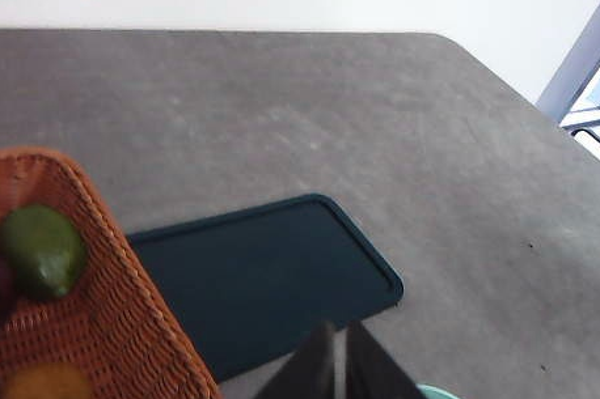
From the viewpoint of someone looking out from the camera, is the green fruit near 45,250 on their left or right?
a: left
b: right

a

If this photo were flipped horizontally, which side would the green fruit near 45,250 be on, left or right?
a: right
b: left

a

